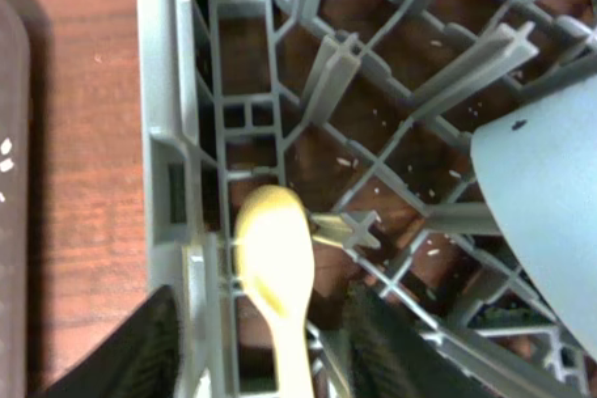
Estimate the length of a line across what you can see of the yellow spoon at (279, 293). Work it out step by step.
Real size: about 2.6 cm
Edge pixels: (247, 296), (311, 291)
Size in the image = sqrt((311 - 247)^2 + (296 - 291)^2) = 64 px
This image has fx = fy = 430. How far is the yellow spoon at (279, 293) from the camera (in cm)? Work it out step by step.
Depth = focal length * real size / size in the image = 430 * 2.6 / 64 = 17.5 cm
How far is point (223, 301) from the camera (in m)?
0.163
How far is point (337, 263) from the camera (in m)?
0.203
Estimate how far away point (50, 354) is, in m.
0.203
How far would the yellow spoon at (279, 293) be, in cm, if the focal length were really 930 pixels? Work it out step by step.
Depth = focal length * real size / size in the image = 930 * 2.6 / 64 = 37.8 cm
